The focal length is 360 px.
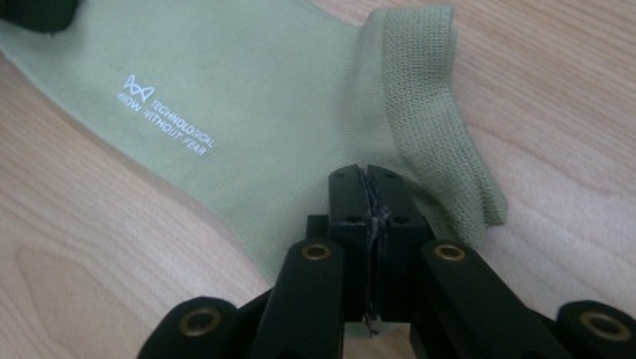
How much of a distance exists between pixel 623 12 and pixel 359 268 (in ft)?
0.432

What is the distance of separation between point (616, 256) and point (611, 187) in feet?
0.071

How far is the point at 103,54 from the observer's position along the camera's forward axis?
0.135 m

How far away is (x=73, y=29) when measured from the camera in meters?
0.137

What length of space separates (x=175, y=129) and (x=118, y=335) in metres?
0.070

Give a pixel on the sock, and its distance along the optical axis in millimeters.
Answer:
[251,83], 128 millimeters

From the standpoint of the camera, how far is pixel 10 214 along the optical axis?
0.423 ft

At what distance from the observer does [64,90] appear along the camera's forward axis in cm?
13.5

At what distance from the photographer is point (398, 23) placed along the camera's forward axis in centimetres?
10.9

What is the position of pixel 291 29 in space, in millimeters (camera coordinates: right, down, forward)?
(-10, -55, 131)

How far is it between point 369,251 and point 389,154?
3.0cm

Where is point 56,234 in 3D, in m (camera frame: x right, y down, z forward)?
(-0.091, 0.019, 0.125)

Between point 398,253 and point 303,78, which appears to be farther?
point 303,78

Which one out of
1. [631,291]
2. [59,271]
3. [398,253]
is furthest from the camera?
[59,271]

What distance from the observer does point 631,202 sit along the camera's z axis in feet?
0.351

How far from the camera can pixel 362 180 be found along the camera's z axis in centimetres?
9.3

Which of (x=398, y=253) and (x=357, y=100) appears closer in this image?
(x=398, y=253)

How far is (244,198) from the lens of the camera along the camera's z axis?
0.120 m
